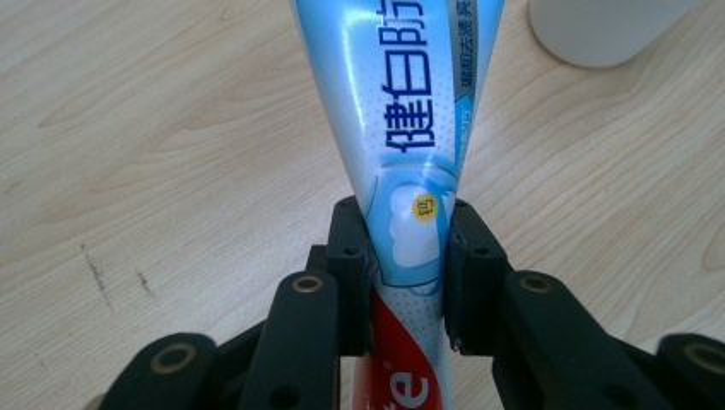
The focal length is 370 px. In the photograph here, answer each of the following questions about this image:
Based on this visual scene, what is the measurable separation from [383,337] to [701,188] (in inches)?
8.28

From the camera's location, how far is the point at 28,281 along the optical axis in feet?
0.659

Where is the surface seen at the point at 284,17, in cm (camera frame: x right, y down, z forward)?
(-4.9, -11.7, 23.0)

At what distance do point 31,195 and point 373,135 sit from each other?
23.1cm

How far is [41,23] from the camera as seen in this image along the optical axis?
0.779ft

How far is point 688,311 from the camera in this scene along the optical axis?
18.3 cm

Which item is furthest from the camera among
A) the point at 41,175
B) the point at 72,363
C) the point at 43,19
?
the point at 43,19

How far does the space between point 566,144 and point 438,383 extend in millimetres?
168

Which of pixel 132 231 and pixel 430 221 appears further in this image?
pixel 132 231

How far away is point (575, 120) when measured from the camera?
20.8 cm

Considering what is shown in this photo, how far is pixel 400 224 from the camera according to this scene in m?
0.086

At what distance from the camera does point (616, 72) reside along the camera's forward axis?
0.213 meters

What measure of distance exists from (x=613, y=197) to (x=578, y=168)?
0.023 metres

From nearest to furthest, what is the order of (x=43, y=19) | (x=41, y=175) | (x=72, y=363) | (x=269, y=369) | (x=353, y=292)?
(x=269, y=369) < (x=353, y=292) < (x=72, y=363) < (x=41, y=175) < (x=43, y=19)

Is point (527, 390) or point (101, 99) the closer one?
point (527, 390)

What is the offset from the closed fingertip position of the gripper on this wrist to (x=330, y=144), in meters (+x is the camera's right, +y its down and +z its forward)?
(-0.028, -0.042, 0.097)

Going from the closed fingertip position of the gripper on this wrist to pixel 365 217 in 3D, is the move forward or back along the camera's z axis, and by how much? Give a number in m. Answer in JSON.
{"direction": "back", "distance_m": 0.024}

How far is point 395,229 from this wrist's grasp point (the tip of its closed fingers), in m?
0.027

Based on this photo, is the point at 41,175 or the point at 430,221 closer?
the point at 430,221

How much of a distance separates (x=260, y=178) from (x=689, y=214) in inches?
9.09

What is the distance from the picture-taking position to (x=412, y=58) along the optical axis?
8.1cm

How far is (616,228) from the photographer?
194 mm

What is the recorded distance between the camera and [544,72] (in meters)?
0.215

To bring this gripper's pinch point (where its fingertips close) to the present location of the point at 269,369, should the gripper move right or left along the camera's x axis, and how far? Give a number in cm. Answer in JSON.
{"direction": "left", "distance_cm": 2.3}

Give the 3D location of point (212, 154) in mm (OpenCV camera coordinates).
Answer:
(-86, -29, 213)

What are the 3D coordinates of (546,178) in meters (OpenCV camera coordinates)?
(0.100, -0.015, 0.202)

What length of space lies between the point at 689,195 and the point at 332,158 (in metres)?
0.193
